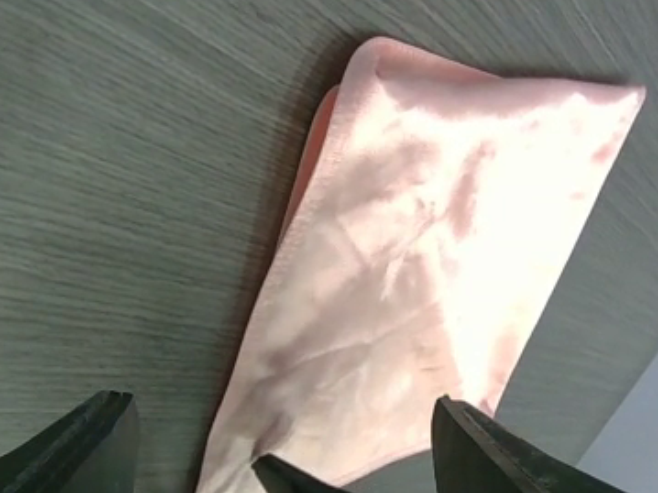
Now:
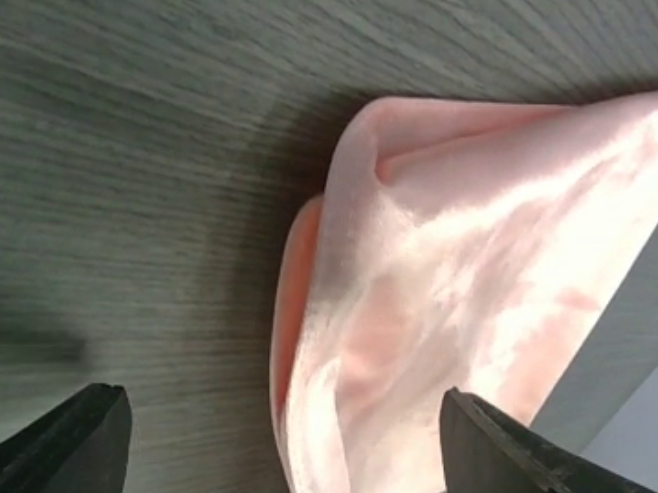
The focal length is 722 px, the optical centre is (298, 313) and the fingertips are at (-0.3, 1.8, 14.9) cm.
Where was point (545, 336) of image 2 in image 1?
[511, 294]
